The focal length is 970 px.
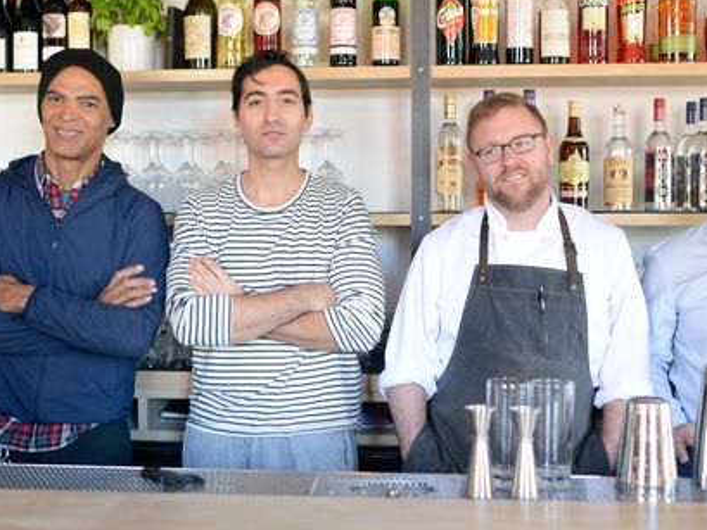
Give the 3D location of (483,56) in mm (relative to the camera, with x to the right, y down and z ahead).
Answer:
(326, -525, 2417)

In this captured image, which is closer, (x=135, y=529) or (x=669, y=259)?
(x=135, y=529)

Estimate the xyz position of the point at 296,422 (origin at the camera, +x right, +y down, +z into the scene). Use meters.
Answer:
(-0.10, 0.29, 1.80)

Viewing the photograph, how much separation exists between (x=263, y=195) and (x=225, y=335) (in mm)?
305

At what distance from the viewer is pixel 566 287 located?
6.14 ft

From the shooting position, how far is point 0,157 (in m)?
2.85

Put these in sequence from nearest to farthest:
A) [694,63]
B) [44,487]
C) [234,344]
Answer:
[44,487] < [234,344] < [694,63]

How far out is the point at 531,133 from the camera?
185 cm

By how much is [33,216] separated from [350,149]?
3.26 ft

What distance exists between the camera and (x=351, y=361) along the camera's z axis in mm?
1914

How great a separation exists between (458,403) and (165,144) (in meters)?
1.28

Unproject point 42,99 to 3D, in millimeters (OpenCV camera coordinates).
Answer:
(-639, -342, 2015)

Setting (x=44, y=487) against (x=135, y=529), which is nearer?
(x=135, y=529)

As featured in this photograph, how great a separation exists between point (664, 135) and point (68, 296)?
60.1 inches

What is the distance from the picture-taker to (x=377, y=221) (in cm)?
242

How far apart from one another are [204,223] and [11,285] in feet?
1.31

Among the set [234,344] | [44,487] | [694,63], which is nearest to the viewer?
[44,487]

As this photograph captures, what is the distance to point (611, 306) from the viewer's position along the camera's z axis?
73.7 inches

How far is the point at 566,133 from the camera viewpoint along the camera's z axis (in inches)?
103

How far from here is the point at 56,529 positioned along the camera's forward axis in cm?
110

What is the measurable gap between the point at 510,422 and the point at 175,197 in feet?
5.37

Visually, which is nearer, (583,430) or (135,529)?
(135,529)

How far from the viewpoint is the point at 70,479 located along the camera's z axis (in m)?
1.34
